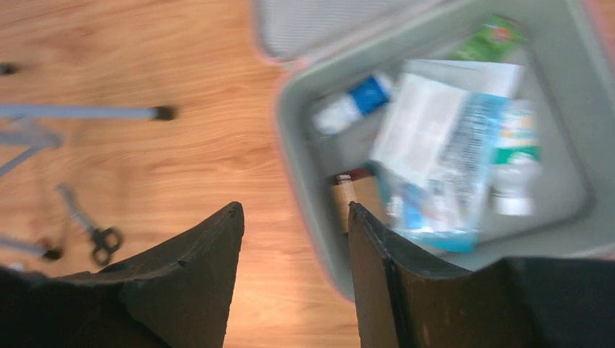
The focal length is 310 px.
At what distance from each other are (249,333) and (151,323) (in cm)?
37.3

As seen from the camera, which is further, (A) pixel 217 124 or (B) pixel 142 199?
(B) pixel 142 199

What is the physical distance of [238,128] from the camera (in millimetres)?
390

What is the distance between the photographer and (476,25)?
28.7 centimetres

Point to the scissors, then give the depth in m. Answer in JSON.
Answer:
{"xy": [98, 233], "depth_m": 0.454}

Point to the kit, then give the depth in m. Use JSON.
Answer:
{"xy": [294, 152], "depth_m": 0.290}

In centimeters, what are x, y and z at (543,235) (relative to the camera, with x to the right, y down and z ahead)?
(21.9, 5.8, 28.2)

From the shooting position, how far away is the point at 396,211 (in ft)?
1.020

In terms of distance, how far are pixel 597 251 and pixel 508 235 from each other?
8.0cm

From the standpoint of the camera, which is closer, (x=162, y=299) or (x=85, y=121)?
(x=162, y=299)

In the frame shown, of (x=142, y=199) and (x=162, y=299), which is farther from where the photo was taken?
(x=142, y=199)

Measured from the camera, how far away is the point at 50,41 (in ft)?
1.558

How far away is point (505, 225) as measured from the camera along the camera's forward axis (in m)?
0.301

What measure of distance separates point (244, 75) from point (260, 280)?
0.839 ft

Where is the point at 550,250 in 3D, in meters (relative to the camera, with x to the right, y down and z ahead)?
(0.200, 0.063, 0.250)

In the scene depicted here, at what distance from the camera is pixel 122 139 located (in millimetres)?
440

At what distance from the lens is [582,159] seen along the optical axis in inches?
10.91

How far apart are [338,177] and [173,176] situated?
9.31 inches

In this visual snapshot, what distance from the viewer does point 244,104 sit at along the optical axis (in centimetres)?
38.7
